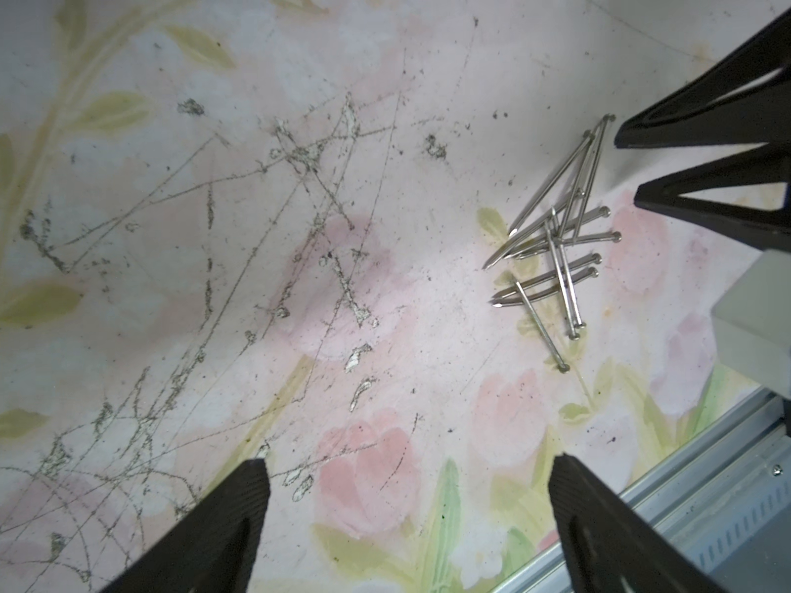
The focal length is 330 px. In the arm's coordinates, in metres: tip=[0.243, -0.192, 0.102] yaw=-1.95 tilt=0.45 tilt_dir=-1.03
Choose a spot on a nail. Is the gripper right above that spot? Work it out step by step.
Nail: pixel (561, 365)
Going straight down, the gripper lands at: (363, 369)
Gap right in the picture: about 0.127 m
Gap up in the picture: about -0.010 m
Picture right, in the arm's axes = (cos(yaw), sin(yaw)) = (cos(-1.95), sin(-1.95)) = (-0.370, -0.929)
Picture up, in the arm's axes = (-sin(yaw), cos(yaw)) = (0.929, -0.370)
Move = gap right * picture right + gap up * picture up = 0.127 * (-0.370, -0.929) + (-0.010) * (0.929, -0.370) = (-0.056, -0.114) m
Target = tip + move = (0.243, -0.192) + (-0.056, -0.114) = (0.187, -0.306) m
Distance to move = sqrt((-0.056)^2 + (-0.114)^2) = 0.127 m
Lined up (within 0.02 m)? 0.127 >= 0.02, so no
